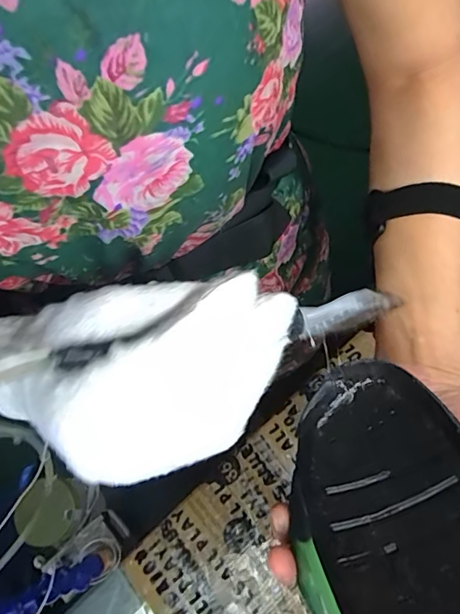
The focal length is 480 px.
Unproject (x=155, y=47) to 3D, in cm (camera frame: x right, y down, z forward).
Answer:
(-2.6, -9.0, 16.1)

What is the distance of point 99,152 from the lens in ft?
0.60

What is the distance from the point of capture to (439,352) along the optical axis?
273 mm

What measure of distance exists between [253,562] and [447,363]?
35.2 centimetres

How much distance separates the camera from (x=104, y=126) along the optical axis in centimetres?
17.4

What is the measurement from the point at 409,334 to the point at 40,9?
0.24m

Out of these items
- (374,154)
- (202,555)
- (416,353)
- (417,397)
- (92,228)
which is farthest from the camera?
(202,555)

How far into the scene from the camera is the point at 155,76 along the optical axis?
6.61 inches

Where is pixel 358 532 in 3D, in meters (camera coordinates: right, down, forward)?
(0.058, 0.100, 0.218)

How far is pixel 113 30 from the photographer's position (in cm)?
15.1

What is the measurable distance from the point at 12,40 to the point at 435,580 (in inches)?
9.74

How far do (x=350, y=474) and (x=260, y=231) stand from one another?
18.5 centimetres

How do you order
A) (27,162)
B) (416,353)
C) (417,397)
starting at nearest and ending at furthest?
(27,162) → (417,397) → (416,353)

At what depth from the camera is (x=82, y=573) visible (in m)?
0.48

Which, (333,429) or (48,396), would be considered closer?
(48,396)

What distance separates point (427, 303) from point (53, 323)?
0.21 metres

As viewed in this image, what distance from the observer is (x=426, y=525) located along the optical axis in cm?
21.3

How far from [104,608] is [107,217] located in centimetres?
47.0

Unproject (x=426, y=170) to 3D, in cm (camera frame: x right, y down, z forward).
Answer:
(12.3, -8.6, 29.7)

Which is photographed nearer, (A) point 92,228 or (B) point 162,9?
(B) point 162,9

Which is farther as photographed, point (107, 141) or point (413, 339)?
point (413, 339)

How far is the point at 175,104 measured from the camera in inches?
7.05

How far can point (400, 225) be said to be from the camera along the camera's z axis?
0.976ft
